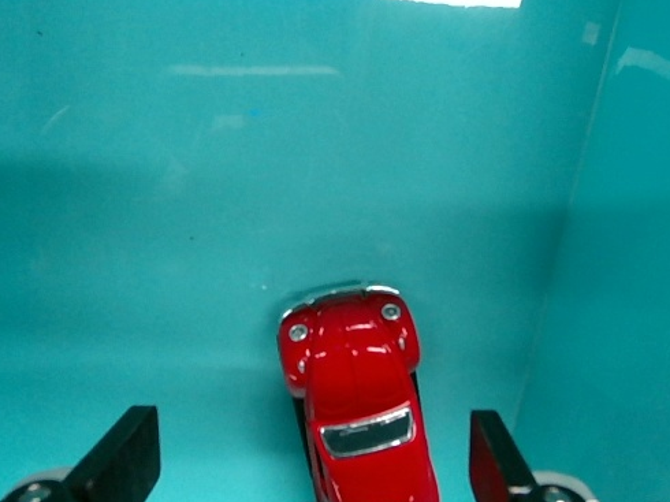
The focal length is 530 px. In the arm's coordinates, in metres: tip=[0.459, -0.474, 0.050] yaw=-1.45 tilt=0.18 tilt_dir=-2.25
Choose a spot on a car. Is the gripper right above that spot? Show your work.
Car: at (347, 342)
Going straight down, the gripper lands at: (313, 374)
Error right in the image ≈ 0.013 m
Error up in the image ≈ 0.010 m
Image right, in the arm's axes = (cos(yaw), sin(yaw)) = (cos(-1.45), sin(-1.45)) = (0.121, -0.993)
Image up, in the arm's axes = (-sin(yaw), cos(yaw)) = (0.993, 0.121)
Move = error right × image right + error up × image up = 0.013 × (0.121, -0.993) + 0.010 × (0.993, 0.121) = (0.012, -0.012) m
Target = tip + move = (0.459, -0.474) + (0.012, -0.012) = (0.471, -0.486) m
Length of the move = √(0.012² + (-0.012)²) = 0.017 m
Lined up (within 0.02 m)? 0.017 < 0.02, so yes
